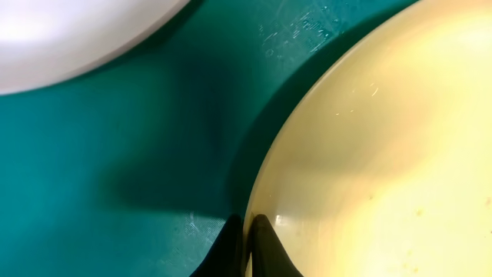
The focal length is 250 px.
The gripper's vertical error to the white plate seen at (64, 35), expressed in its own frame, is 67 mm up.
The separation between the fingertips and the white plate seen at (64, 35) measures 88 mm.
